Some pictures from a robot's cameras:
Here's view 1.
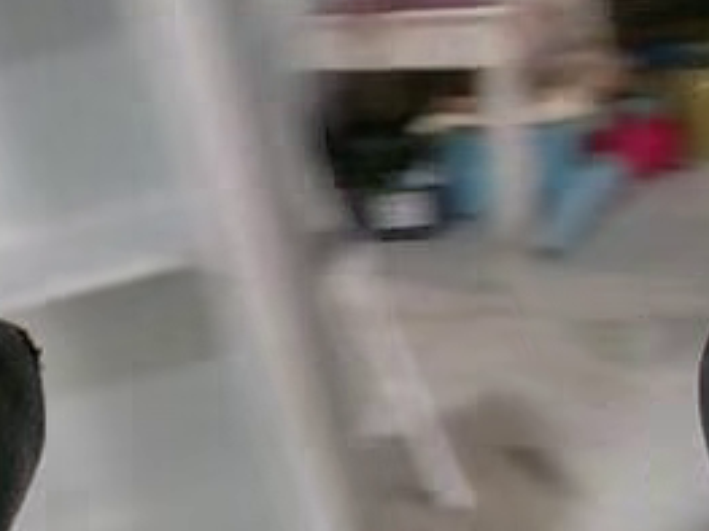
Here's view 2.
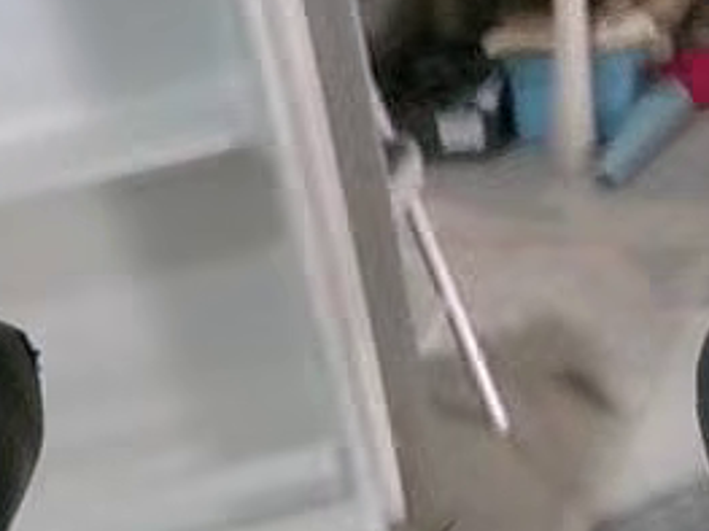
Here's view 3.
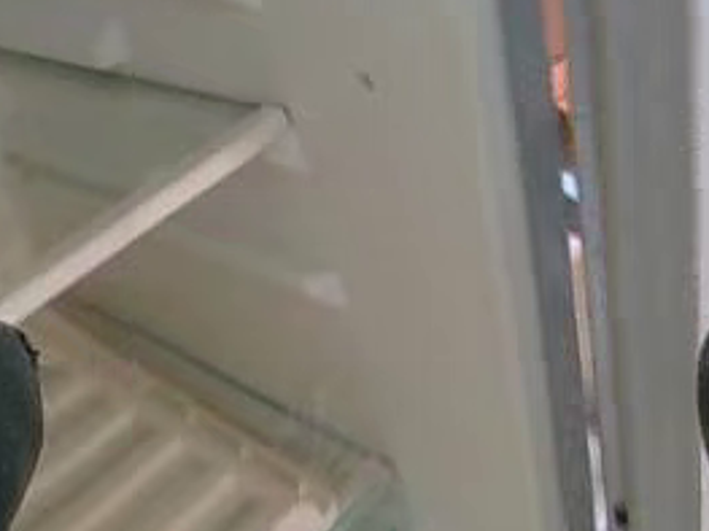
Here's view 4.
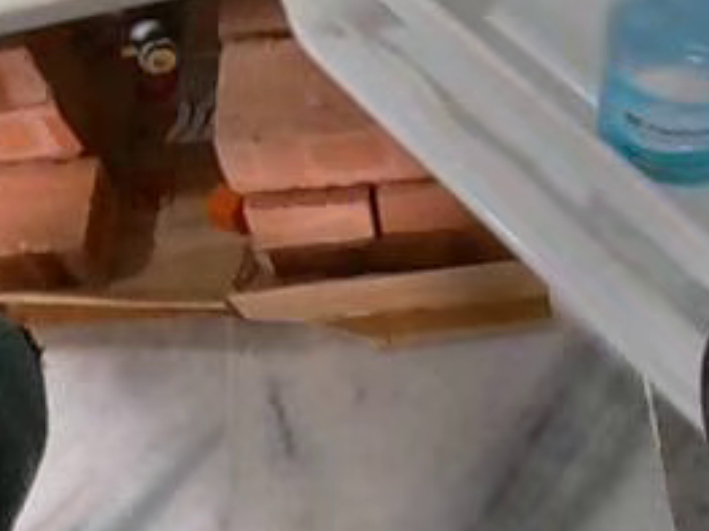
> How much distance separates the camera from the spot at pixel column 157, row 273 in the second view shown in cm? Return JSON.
{"estimate_cm": 70.7}
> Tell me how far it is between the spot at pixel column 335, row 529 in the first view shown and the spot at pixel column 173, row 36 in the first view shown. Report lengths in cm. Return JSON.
{"estimate_cm": 34.6}
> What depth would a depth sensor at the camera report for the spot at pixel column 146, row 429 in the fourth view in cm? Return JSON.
{"estimate_cm": 86.5}
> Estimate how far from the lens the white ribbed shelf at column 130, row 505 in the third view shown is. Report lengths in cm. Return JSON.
{"estimate_cm": 47.6}
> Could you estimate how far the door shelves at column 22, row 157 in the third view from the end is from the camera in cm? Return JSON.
{"estimate_cm": 62.3}
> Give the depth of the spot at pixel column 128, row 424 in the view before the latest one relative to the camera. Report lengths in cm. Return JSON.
{"estimate_cm": 51.9}
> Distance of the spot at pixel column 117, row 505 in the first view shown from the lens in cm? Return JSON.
{"estimate_cm": 75.2}
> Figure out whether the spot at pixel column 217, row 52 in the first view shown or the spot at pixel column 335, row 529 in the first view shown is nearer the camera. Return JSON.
{"estimate": "spot at pixel column 217, row 52 in the first view shown"}
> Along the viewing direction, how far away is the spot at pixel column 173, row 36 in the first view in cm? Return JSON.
{"estimate_cm": 52.5}
